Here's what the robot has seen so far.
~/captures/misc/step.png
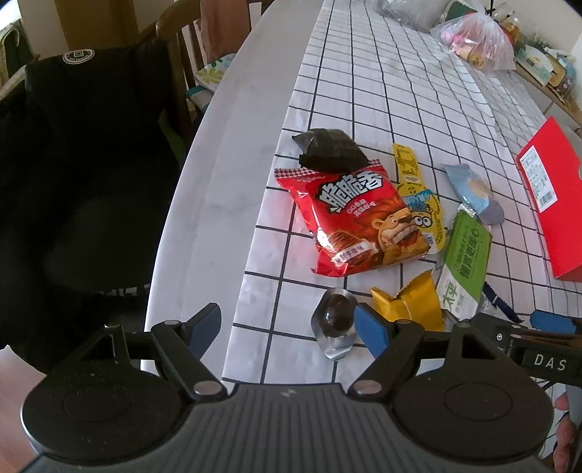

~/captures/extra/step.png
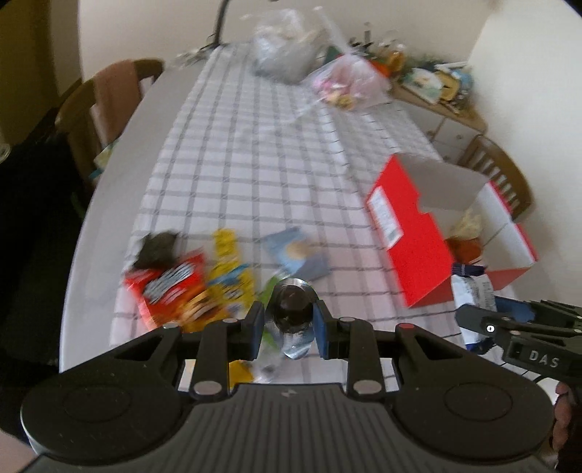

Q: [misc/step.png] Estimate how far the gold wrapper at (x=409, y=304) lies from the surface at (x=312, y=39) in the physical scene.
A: About 438 mm.
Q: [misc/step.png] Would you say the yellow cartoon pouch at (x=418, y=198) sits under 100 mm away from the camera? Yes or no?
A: No.
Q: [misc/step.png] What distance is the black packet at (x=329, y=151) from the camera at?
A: About 199 mm.
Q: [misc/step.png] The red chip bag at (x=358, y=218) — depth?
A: About 189 mm.
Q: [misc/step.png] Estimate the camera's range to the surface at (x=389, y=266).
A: About 208 mm.
